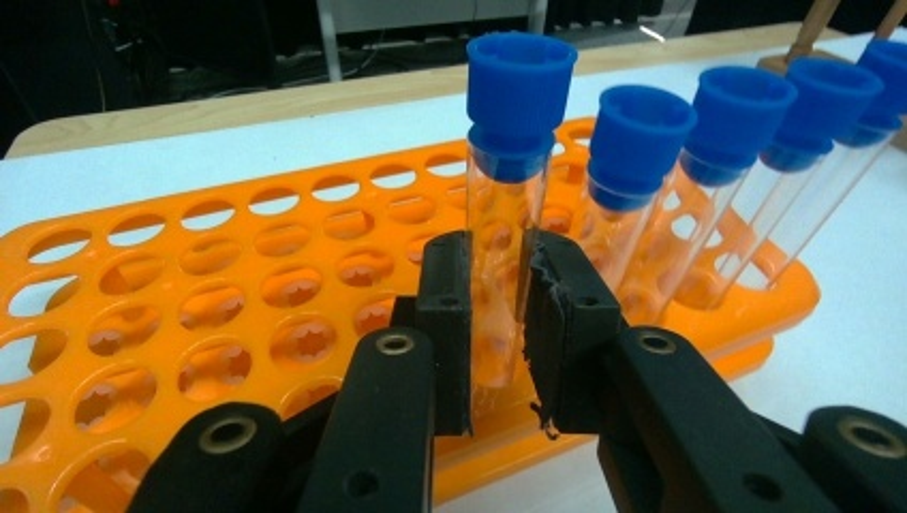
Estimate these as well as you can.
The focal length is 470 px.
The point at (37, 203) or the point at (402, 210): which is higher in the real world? point at (402, 210)
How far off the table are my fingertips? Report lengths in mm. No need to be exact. 68
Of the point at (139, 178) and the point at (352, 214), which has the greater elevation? point at (352, 214)
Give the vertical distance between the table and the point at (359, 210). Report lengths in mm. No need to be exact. 47
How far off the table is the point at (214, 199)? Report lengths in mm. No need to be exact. 47
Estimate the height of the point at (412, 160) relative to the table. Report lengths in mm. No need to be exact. 48
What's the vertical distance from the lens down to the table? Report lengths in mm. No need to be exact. 150
